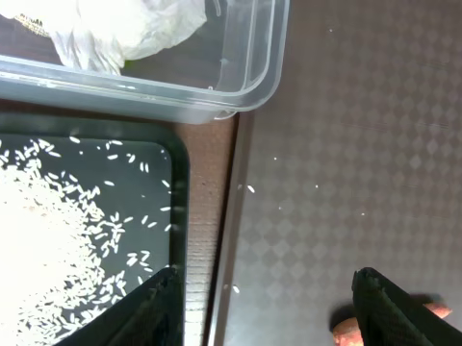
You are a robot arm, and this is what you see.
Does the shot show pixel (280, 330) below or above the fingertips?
below
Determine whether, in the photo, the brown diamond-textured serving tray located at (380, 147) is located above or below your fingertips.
above
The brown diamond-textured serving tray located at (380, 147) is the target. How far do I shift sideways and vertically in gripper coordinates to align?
104 mm right, 31 mm down
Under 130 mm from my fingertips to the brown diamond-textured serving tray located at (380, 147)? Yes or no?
no
